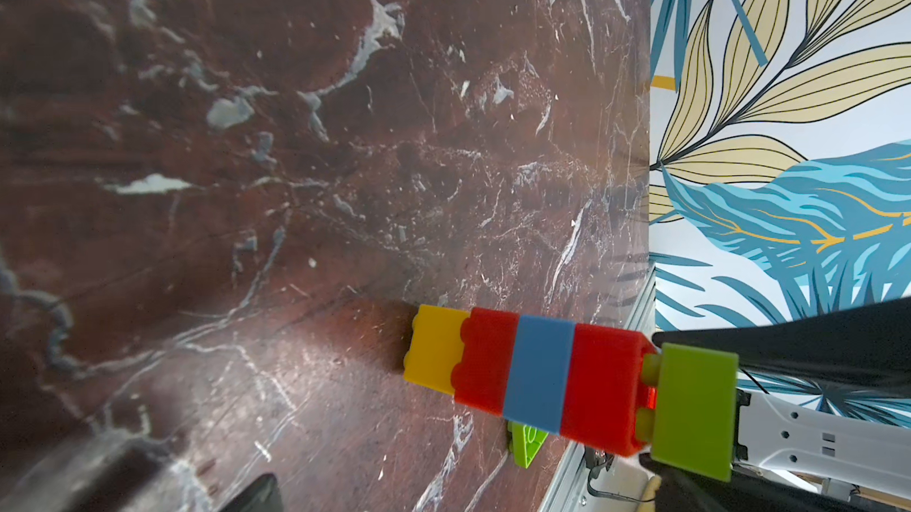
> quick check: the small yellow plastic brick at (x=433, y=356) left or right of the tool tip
left
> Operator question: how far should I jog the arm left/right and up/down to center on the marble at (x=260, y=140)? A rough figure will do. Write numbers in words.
left by six centimetres / up by seven centimetres
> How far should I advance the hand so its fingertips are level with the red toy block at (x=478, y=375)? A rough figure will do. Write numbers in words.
four centimetres
